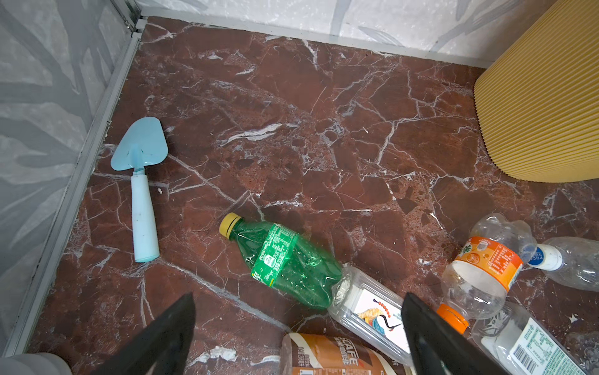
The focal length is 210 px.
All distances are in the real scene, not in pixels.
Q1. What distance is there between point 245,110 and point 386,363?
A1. 368 mm

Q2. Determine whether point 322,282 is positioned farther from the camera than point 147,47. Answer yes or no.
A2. no

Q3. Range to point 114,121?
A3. 318 mm

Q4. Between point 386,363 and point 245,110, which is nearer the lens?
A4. point 386,363

